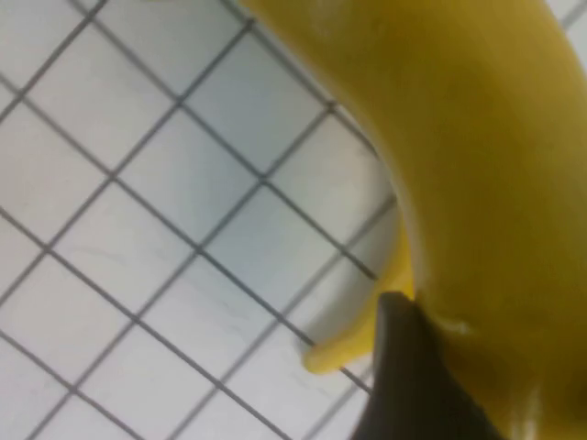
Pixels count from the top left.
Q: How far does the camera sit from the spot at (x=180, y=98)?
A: About 23.4 centimeters.
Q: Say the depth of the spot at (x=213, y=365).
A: The camera is 24.7 centimeters from the spot at (x=213, y=365).
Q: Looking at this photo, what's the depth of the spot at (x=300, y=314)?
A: About 24.9 centimeters from the camera.
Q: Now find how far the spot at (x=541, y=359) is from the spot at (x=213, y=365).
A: About 17.2 centimeters, straight-line.
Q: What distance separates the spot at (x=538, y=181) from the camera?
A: 9.3 centimeters, roughly.
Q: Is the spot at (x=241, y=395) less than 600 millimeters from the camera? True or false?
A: true
